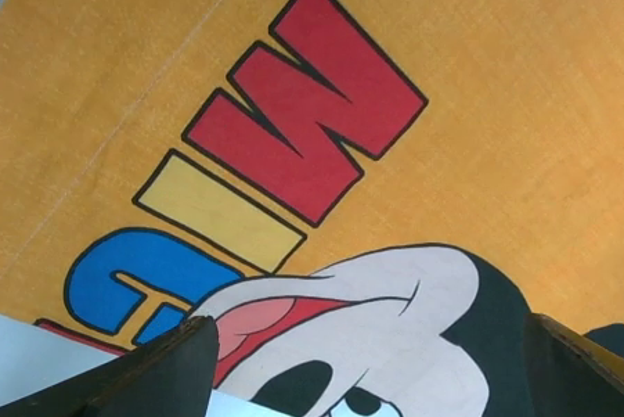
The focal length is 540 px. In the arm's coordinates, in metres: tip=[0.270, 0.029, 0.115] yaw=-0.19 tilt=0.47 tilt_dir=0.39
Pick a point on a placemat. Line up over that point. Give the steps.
Placemat: at (496, 92)
Going straight down, the gripper lands at: (273, 176)
Error right in the picture ≈ 0.104 m
Error up in the picture ≈ 0.022 m
Picture right, in the arm's axes = (cos(yaw), sin(yaw)) = (cos(-0.19), sin(-0.19)) = (0.982, -0.189)
Picture up, in the arm's axes = (-sin(yaw), cos(yaw)) = (0.189, 0.982)
Move = error right * picture right + error up * picture up = 0.104 * (0.982, -0.189) + 0.022 * (0.189, 0.982) = (0.106, 0.002) m
Goal = tip + move = (0.270, 0.029) + (0.106, 0.002) = (0.376, 0.031) m
Length of the move = sqrt(0.106^2 + 0.002^2) = 0.106 m
Lined up before moving (within 0.02 m)? 0.106 >= 0.02, so no
